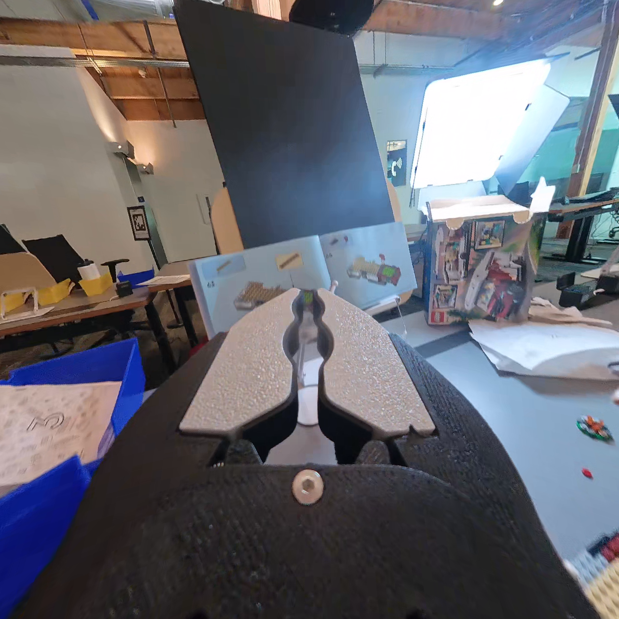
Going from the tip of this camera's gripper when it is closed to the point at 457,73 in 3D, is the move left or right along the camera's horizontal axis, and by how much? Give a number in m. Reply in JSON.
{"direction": "right", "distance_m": 0.279}

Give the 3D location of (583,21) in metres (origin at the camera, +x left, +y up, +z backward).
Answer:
(-3.835, 4.033, -3.632)

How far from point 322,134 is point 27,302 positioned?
211.9 cm

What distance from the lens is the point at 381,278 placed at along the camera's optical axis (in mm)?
447

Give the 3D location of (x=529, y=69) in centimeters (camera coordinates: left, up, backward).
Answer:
(-39.5, 43.1, -46.7)

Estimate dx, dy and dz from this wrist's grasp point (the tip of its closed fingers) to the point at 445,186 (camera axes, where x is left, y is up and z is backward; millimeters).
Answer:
(-383, 338, -586)

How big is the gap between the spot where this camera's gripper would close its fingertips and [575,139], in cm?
627.4

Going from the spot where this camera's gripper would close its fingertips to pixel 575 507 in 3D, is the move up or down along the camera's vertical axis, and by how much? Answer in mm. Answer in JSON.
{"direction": "down", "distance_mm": 221}

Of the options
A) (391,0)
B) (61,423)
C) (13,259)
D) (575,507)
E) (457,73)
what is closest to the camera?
(575,507)

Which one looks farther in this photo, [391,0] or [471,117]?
[391,0]

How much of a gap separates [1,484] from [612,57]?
6438 mm

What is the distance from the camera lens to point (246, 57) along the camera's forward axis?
358mm

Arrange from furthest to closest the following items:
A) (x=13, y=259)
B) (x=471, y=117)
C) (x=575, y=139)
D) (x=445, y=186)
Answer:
1. (x=575, y=139)
2. (x=13, y=259)
3. (x=445, y=186)
4. (x=471, y=117)

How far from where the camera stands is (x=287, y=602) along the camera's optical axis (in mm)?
37

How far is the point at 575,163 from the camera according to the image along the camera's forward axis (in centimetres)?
404.2

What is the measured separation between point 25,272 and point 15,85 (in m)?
3.433

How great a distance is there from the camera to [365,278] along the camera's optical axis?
1.390 ft

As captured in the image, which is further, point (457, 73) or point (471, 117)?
point (471, 117)

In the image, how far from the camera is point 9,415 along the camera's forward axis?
1.302ft

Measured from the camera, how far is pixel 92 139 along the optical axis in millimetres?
3403

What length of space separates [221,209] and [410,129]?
588.5 centimetres

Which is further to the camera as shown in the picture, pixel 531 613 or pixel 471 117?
pixel 471 117

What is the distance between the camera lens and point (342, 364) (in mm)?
83

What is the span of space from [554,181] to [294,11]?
5086 millimetres

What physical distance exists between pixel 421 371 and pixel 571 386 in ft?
1.807

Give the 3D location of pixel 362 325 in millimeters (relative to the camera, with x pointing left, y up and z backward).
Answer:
(-20, -6, -100)

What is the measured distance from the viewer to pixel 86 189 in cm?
353.6
